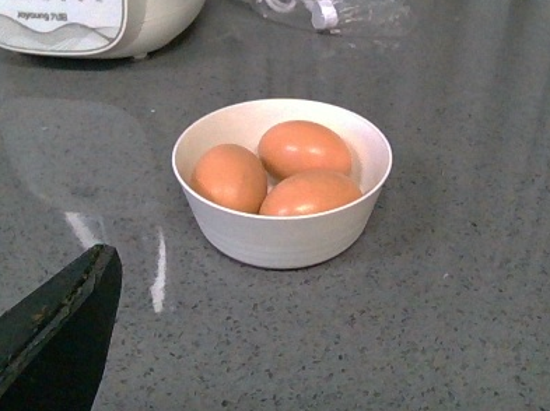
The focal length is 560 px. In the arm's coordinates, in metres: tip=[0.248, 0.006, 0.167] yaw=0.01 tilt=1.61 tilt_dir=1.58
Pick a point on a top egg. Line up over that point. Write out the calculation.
Top egg: at (297, 146)
Where the gripper would land: below the picture
Offset right in the picture ≈ -0.007 m
Offset up in the picture ≈ 0.205 m
Picture right, in the arm's axes = (cos(yaw), sin(yaw)) = (cos(0.01), sin(0.01)) = (1.000, 0.010)
Picture up, in the arm's axes = (-sin(yaw), cos(yaw)) = (-0.010, 1.000)
Move = offset right × picture right + offset up × picture up = -0.007 × (1.000, 0.010) + 0.205 × (-0.010, 1.000) = (-0.009, 0.205) m
Target = tip + move = (0.248, 0.006) + (-0.009, 0.205) = (0.239, 0.211) m
Length of the move = √((-0.009)² + 0.205²) = 0.205 m
Already lined up (within 0.02 m)? 0.205 ≥ 0.02, so no
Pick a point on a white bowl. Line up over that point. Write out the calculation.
White bowl: at (263, 241)
Where the gripper would land: below the picture
Offset right in the picture ≈ -0.023 m
Offset up in the picture ≈ 0.133 m
Picture right, in the arm's axes = (cos(yaw), sin(yaw)) = (cos(0.01), sin(0.01)) = (1.000, 0.010)
Picture up, in the arm's axes = (-sin(yaw), cos(yaw)) = (-0.010, 1.000)
Move = offset right × picture right + offset up × picture up = -0.023 × (1.000, 0.010) + 0.133 × (-0.010, 1.000) = (-0.024, 0.133) m
Target = tip + move = (0.248, 0.006) + (-0.024, 0.133) = (0.224, 0.139) m
Length of the move = √((-0.024)² + 0.133²) = 0.135 m
Already lined up (within 0.02 m)? 0.135 ≥ 0.02, so no
